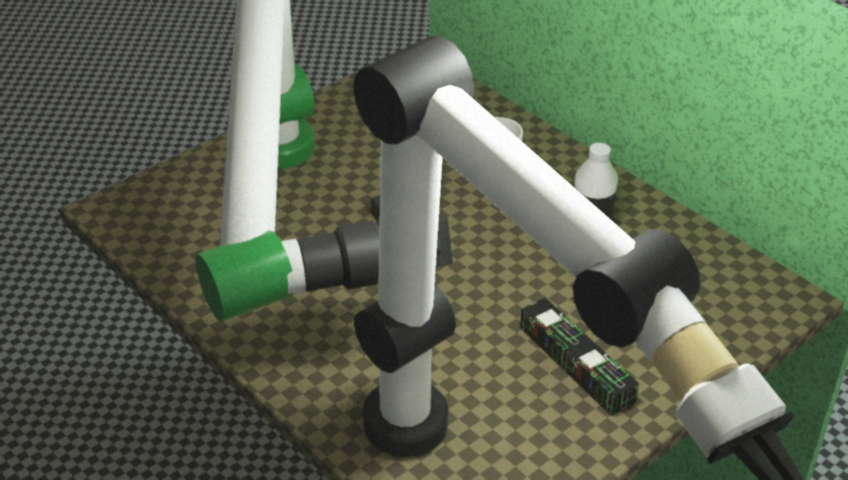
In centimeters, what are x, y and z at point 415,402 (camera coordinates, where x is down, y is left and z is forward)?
(20.3, 1.1, 155.5)

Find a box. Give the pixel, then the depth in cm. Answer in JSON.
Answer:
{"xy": [579, 356], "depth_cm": 167.1}

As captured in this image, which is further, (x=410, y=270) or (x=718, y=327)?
(x=718, y=327)

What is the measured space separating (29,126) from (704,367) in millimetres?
2699

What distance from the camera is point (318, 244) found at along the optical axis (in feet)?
5.137

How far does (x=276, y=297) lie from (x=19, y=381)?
1.362m

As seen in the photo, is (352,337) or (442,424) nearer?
(442,424)

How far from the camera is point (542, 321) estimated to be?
67.80 inches

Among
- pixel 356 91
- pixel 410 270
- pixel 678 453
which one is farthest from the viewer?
pixel 678 453

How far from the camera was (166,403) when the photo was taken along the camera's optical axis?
2.662 meters

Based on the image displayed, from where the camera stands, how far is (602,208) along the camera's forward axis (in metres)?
1.847

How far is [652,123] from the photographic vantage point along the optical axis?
201.1cm

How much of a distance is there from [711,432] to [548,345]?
0.611m

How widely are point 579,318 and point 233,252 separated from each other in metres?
0.528

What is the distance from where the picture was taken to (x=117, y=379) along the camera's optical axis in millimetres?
2714

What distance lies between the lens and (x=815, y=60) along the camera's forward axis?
171.1 centimetres

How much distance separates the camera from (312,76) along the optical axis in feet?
11.924

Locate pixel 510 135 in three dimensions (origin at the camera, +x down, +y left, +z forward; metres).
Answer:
(-0.104, -0.086, 1.240)
